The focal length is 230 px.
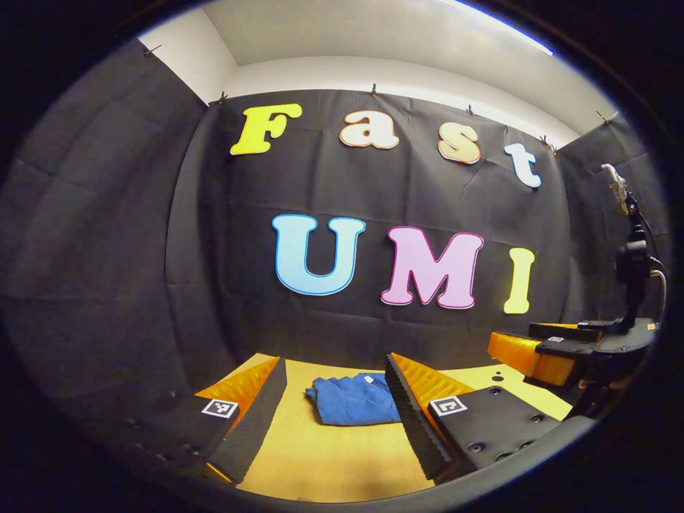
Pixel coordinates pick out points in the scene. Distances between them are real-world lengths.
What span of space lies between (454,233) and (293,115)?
0.897m

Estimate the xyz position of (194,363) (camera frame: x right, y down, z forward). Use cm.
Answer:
(-67.5, 56.2, 78.0)

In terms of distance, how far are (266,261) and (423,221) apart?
62.3 centimetres

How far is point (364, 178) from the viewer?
2.701 feet

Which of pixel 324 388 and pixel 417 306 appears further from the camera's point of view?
pixel 417 306

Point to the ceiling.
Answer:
(500, 32)

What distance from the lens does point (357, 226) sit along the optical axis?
2.695ft

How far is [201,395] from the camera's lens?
0.240ft

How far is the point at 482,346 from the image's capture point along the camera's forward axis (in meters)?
0.784

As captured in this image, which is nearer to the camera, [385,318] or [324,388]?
[324,388]

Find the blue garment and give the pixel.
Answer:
(353, 400)

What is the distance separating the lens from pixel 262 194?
83.7 centimetres

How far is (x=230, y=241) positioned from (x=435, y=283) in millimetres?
824

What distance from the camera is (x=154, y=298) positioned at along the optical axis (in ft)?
2.195

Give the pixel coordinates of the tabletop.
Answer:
(333, 456)

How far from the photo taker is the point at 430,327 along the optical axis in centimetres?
80.0

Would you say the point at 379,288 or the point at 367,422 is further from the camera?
the point at 379,288

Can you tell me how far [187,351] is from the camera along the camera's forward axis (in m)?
0.768

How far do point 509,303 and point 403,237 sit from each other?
0.592 metres

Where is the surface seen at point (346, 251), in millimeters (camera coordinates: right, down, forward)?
(17, -19, 823)
